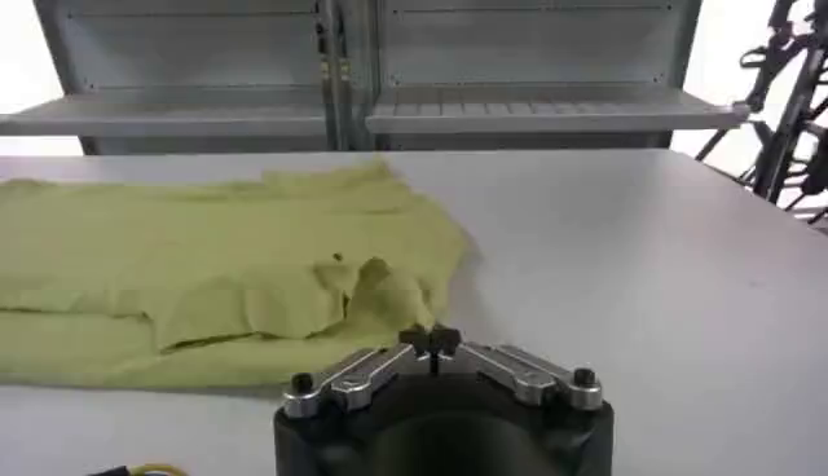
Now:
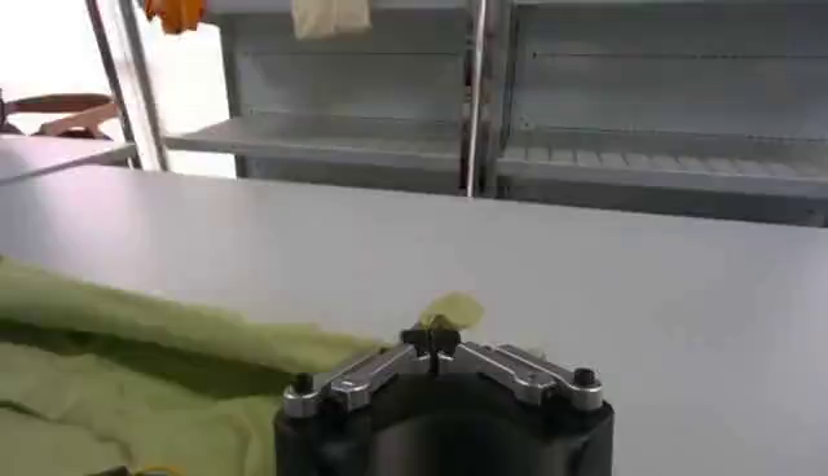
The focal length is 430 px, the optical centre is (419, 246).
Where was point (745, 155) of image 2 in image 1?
[587, 99]
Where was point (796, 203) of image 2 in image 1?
[632, 139]
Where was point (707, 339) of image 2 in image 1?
[520, 248]
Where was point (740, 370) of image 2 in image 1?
[542, 268]
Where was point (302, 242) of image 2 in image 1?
[141, 213]
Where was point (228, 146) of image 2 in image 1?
[69, 126]
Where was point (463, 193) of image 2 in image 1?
[335, 154]
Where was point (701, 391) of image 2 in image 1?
[509, 288]
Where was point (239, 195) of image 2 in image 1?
[69, 174]
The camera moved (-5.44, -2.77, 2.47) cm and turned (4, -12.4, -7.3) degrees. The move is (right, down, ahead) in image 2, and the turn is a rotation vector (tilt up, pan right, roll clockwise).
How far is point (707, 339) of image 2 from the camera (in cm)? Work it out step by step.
In image 1: (520, 248)
Lens distortion: small
Corrected for the turn = (520, 248) rotated by (-4, 12.4, 7.3) degrees = (622, 300)
Shift in x = 622 − 707 = -85 px
Pixels from centre = 622 − 419 = 203 px
Depth = (focal length × move right − pixels from centre × move ahead) ÷ shift = (430 × (-5.44) − 203 × 2.47) ÷ (-85) = (-2339.2 − 501.41) ÷ (-85) = -2840.61 ÷ (-85) = 33.4 cm
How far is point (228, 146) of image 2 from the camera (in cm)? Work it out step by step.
In image 1: (69, 126)
Lens distortion: small
Corrected for the turn = (69, 126) rotated by (-4, 12.4, 7.3) degrees = (220, 139)
Shift in x = 220 − 228 = -8 px, too small to triangulate
Depth ≈ 121.0 cm
